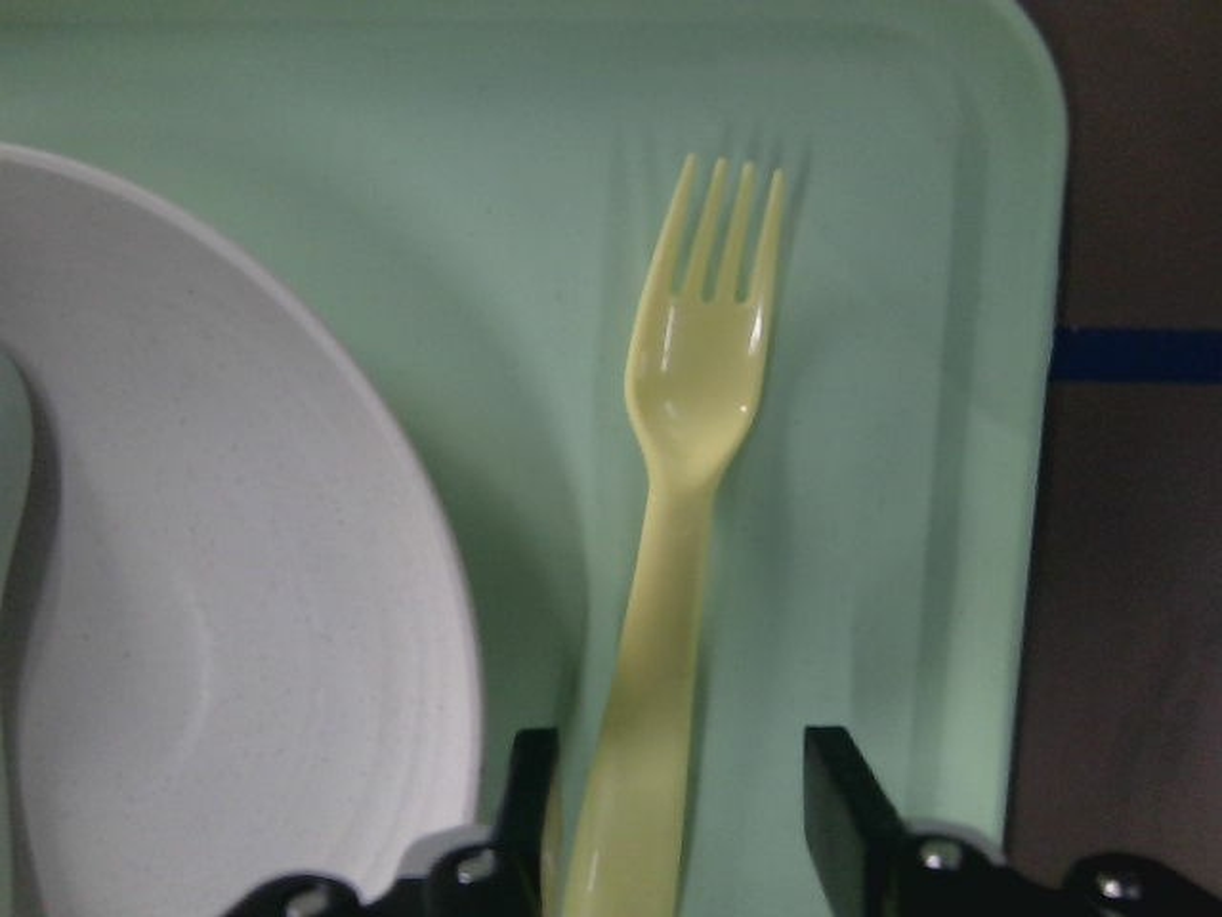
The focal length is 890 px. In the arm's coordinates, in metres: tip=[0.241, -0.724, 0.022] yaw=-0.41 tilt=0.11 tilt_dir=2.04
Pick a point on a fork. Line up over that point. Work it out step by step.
Fork: at (697, 354)
Spot straight below the gripper: (682, 756)
Offset right in the picture: about 0.004 m
Offset up in the picture: about 0.078 m
Picture right, in the arm's axes = (cos(yaw), sin(yaw)) = (cos(-0.41), sin(-0.41)) = (0.917, -0.399)
Picture up, in the arm's axes = (-sin(yaw), cos(yaw)) = (0.399, 0.917)
Move = offset right * picture right + offset up * picture up = 0.004 * (0.917, -0.399) + 0.078 * (0.399, 0.917) = (0.035, 0.070) m
Goal = tip + move = (0.241, -0.724) + (0.035, 0.070) = (0.276, -0.654) m
Distance to move = sqrt(0.035^2 + 0.070^2) = 0.078 m
Lined up before the move (within 0.02 m)? 0.078 >= 0.02, so no
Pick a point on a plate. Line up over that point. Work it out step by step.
Plate: at (239, 635)
Spot straight below the gripper: (682, 756)
Offset right in the picture: about -0.088 m
Offset up in the picture: about 0.025 m
Picture right, in the arm's axes = (cos(yaw), sin(yaw)) = (cos(-0.41), sin(-0.41)) = (0.917, -0.399)
Picture up, in the arm's axes = (-sin(yaw), cos(yaw)) = (0.399, 0.917)
Move = offset right * picture right + offset up * picture up = -0.088 * (0.917, -0.399) + 0.025 * (0.399, 0.917) = (-0.071, 0.058) m
Goal = tip + move = (0.241, -0.724) + (-0.071, 0.058) = (0.170, -0.666) m
Distance to move = sqrt((-0.071)^2 + 0.058^2) = 0.092 m
Lined up before the move (within 0.02 m)? 0.092 >= 0.02, so no
